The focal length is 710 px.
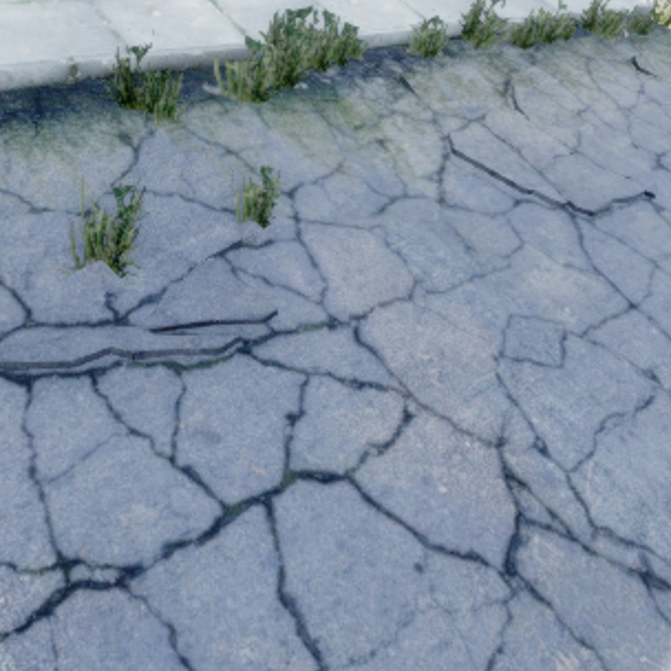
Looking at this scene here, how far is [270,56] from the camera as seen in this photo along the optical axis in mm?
4411

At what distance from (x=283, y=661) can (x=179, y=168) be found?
2.53 metres

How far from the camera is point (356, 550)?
2991mm

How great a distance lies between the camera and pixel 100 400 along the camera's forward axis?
10.1 feet

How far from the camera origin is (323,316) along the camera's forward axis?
369 centimetres

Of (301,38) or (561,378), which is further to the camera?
(301,38)

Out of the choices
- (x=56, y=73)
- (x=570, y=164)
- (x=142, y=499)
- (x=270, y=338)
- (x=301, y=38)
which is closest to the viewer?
(x=142, y=499)

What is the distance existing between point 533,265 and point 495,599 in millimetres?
2094

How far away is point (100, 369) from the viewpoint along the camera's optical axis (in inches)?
124

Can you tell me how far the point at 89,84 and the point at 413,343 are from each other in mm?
2675

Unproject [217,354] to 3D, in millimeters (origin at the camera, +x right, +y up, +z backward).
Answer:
(-542, -63, -3295)

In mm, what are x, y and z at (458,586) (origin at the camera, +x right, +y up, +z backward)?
(481, -951, -3021)

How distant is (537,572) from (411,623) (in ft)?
2.03

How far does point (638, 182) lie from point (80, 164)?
4050mm

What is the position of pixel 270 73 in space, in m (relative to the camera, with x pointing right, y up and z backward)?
(-0.44, 1.77, -4.51)

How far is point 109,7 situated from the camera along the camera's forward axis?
5.01 meters

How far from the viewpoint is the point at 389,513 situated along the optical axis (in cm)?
313

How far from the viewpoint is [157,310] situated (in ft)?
11.2

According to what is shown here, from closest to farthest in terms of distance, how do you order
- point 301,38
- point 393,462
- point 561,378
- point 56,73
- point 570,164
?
point 393,462 < point 561,378 < point 56,73 < point 301,38 < point 570,164

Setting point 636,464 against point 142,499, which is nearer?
point 142,499

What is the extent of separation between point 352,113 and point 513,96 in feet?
5.25

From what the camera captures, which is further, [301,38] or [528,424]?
[301,38]

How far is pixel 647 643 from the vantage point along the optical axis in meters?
3.10
